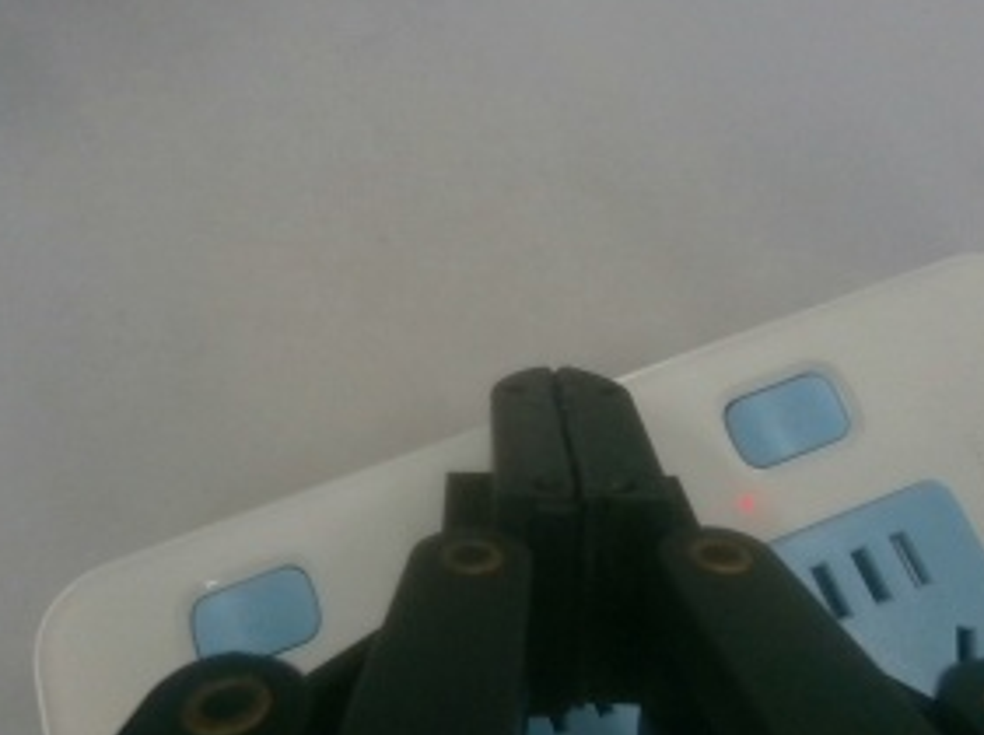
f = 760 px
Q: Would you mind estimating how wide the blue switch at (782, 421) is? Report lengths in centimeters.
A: 1.1
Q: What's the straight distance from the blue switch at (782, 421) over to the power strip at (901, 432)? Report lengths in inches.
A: 0.7
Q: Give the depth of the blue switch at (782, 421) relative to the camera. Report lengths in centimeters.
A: 11.5
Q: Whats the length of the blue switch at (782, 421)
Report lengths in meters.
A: 0.018
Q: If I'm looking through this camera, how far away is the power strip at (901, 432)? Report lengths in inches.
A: 4.5
